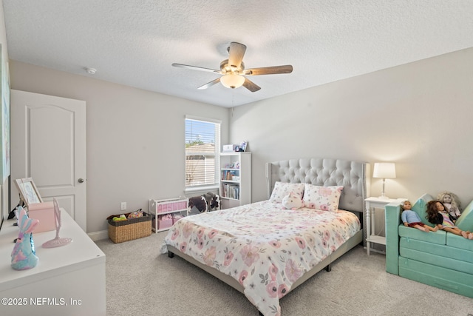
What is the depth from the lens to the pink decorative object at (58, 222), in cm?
138.2
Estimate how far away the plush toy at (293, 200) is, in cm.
341.6
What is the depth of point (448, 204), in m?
2.56
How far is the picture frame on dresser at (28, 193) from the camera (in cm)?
202.5
